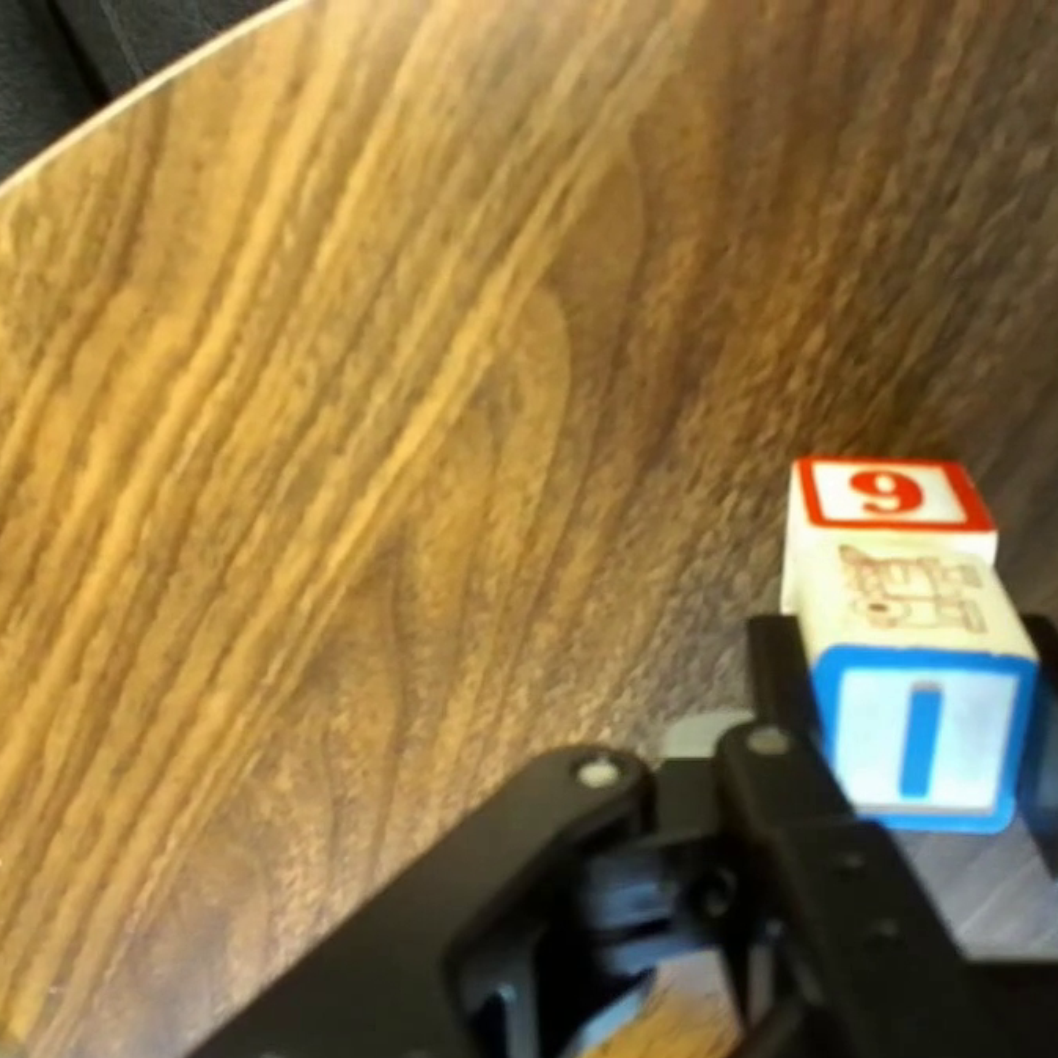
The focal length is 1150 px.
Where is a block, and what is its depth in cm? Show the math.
Location: (925, 670)
Endpoints: (813, 680), (1036, 680)
Apparent size = 1036 − 813 = 223 px
True size ≈ 2.9 cm
Distance from the camera = focal length × true size ÷ apparent size = 1150 × 2.9 ÷ 223 = 15.0 cm
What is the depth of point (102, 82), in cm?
111.1
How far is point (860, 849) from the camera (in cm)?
10.0
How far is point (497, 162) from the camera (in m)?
0.18
